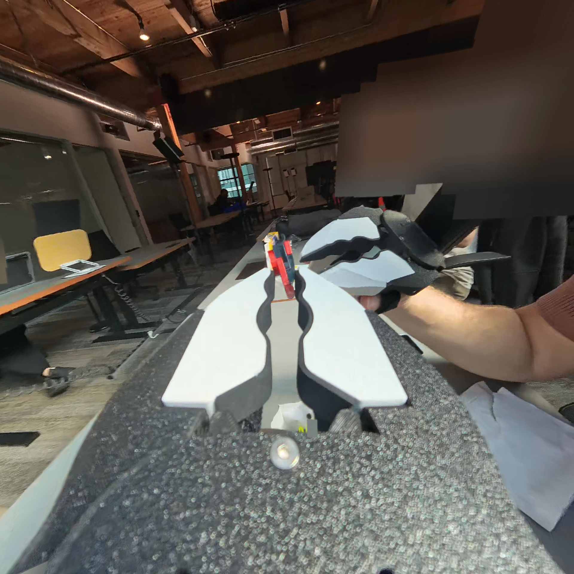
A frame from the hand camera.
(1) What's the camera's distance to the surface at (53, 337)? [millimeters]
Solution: 2625 mm.
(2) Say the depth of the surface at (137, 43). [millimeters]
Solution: 3649 mm.
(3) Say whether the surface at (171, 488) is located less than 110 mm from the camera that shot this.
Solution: Yes.
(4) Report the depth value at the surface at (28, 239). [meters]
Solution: 3.32 m.
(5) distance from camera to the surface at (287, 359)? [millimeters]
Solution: 525 mm.
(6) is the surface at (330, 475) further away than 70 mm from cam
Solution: No.
